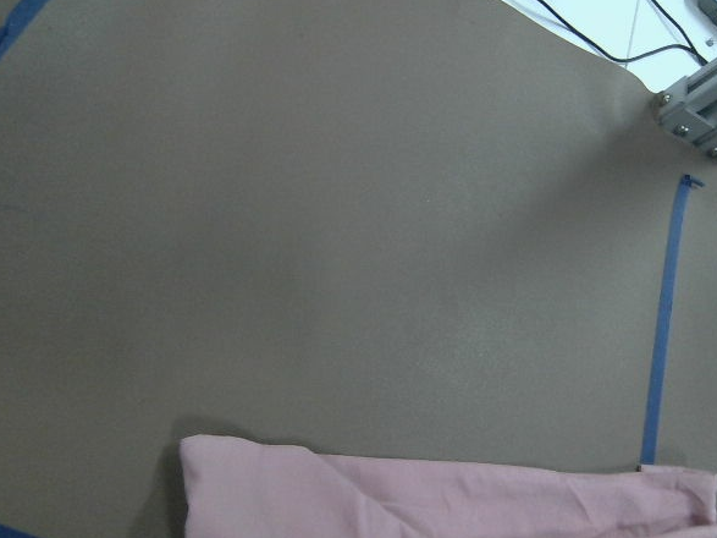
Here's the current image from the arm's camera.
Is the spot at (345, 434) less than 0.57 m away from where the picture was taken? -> Yep
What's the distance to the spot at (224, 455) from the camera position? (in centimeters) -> 24.3 cm
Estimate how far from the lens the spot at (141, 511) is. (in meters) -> 0.230 m
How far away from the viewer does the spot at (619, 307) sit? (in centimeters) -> 34.9 cm
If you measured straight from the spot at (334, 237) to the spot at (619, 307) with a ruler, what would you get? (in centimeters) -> 18.5 cm
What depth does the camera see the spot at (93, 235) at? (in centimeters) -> 25.9 cm
